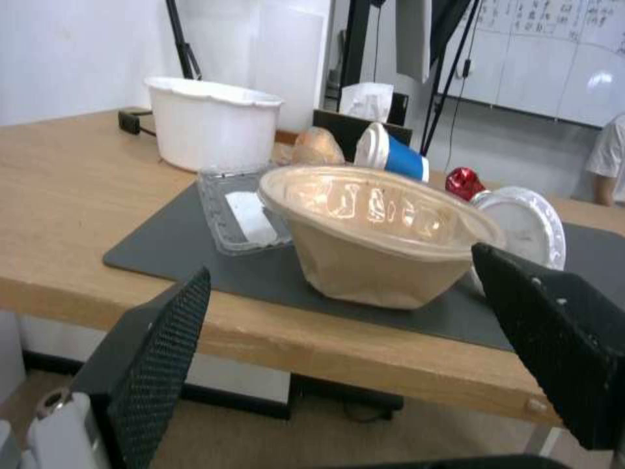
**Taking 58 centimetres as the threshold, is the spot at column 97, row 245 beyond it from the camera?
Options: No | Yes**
No

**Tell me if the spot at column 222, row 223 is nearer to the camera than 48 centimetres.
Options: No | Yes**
Yes

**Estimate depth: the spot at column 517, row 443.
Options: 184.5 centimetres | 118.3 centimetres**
118.3 centimetres

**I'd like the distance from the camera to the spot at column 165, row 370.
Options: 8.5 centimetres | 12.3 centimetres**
8.5 centimetres

